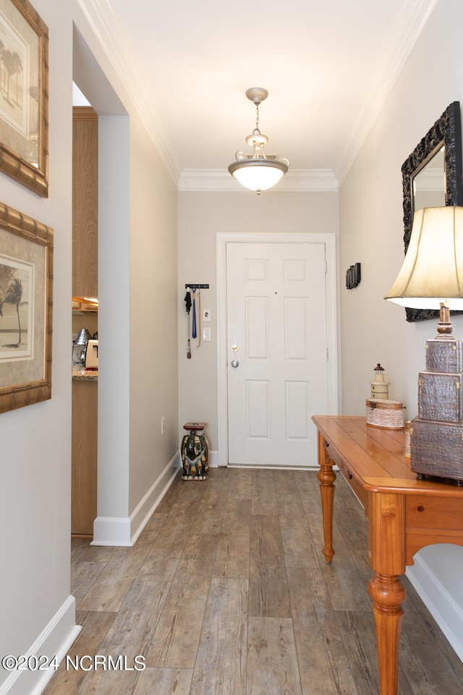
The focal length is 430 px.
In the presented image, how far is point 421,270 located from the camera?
1.21 m

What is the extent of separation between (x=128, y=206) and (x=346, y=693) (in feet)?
7.70

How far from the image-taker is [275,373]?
3.88 m

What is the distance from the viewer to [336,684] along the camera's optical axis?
1.39 m

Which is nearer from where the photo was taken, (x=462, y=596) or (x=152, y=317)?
(x=462, y=596)

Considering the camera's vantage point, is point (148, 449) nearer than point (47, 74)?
No

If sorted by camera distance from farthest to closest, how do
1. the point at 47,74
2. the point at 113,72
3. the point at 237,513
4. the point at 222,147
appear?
1. the point at 222,147
2. the point at 237,513
3. the point at 113,72
4. the point at 47,74

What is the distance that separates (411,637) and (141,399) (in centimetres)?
178

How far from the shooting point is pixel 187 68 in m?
2.39

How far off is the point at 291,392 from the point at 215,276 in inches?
48.9

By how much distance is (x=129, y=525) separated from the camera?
2.38 meters

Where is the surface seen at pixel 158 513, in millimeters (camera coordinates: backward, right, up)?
(-2799, -477, -1078)

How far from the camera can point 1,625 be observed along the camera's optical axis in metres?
1.18

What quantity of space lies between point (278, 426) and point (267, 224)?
181 centimetres

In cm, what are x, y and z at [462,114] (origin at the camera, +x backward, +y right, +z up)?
(-159, 85, 86)

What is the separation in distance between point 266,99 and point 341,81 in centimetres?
46

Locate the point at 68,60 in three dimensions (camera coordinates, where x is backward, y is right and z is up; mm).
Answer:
(-1638, -620, 1090)

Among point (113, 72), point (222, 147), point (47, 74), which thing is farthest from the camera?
point (222, 147)

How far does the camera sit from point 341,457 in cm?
148

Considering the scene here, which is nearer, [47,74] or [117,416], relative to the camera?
[47,74]

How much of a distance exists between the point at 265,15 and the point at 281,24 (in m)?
0.11

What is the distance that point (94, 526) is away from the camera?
240 centimetres

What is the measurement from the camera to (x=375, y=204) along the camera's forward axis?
2689 mm
